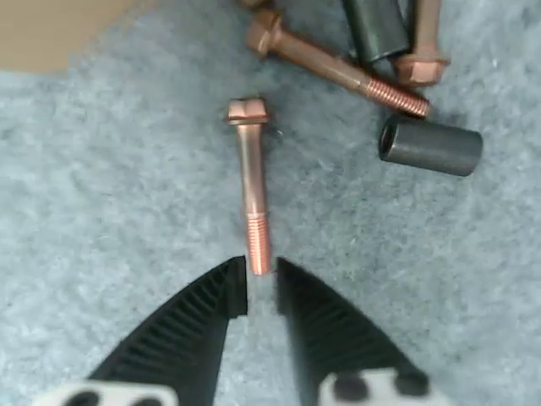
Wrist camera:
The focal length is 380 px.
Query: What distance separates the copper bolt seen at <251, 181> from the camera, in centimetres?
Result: Roughly 15.4 centimetres from the viewpoint.
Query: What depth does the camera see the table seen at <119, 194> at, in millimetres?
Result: Its depth is about 169 millimetres.
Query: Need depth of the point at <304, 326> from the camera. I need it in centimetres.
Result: That's 9.6 centimetres.
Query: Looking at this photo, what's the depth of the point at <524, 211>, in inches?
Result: Close to 6.4 inches.
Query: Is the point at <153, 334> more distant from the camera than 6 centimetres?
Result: yep
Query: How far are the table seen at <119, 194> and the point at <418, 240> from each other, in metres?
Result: Estimated: 0.134 metres.
